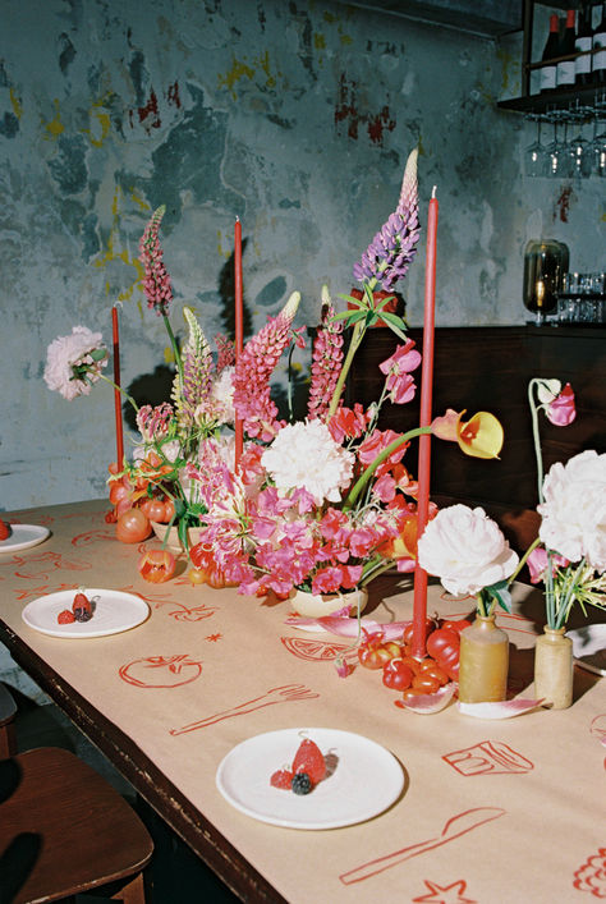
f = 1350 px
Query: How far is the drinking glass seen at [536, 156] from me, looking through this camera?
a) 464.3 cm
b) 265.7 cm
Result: a
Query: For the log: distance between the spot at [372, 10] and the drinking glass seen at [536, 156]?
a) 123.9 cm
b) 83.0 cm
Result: b
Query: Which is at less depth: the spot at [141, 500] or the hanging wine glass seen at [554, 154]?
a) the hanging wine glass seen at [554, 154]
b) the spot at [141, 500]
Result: b
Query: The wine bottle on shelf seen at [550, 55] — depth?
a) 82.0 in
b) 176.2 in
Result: b
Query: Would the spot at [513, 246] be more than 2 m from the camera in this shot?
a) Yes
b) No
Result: a
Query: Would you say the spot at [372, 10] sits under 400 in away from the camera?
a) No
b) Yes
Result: b
